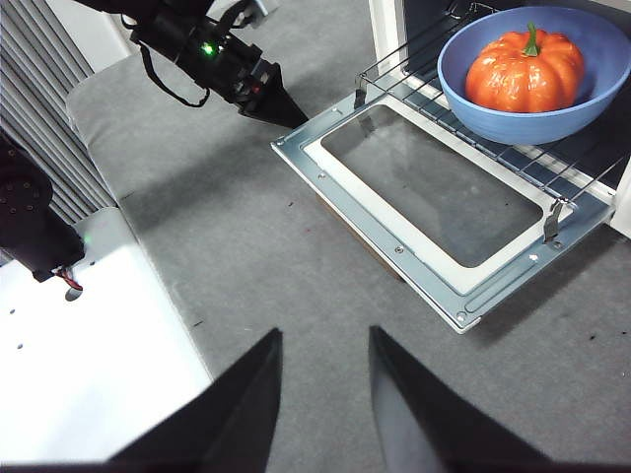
**Question:** In a left-to-right mirrored copy of this picture, which half holds the part of the white board at pixel column 88, row 364: right or left?
**Answer:** right

**Question:** Laying a cloth over one half of the frame, right or left, which half leaves the orange pumpkin at pixel column 524, row 70 covered?
**Answer:** right

**Question:** Compared with the spot now at the image centre, does the white board at pixel column 88, row 364 slip out of the picture earlier or later when the camera turns right?
**Answer:** earlier

